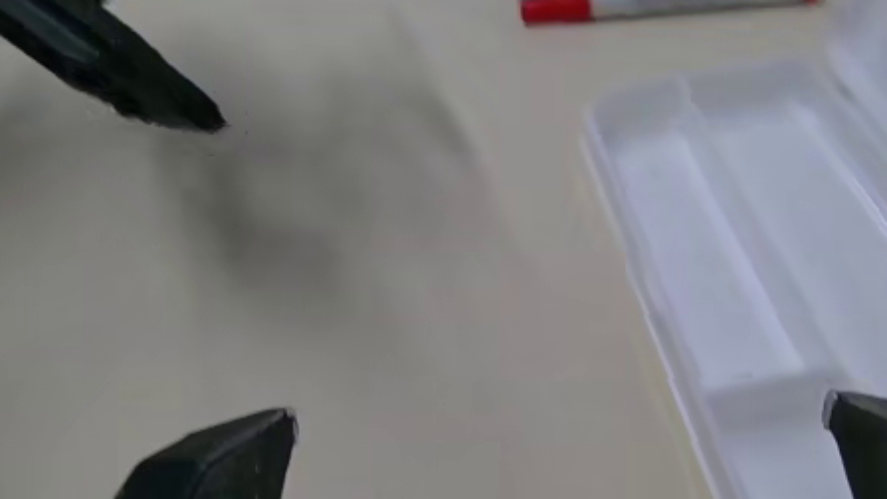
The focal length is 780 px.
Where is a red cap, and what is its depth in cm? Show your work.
Location: (571, 4)
Edges: (521, 8), (588, 3)
Apparent size = sqrt((588 - 521)^2 + (8 - 3)^2) = 67 px
Actual size ≈ 3.1 cm
Depth = focal length * actual size / apparent size = 780 * 3.1 / 67 = 36.1 cm
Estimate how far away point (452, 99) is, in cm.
33.1
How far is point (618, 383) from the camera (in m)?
0.230
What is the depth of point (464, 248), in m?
0.273
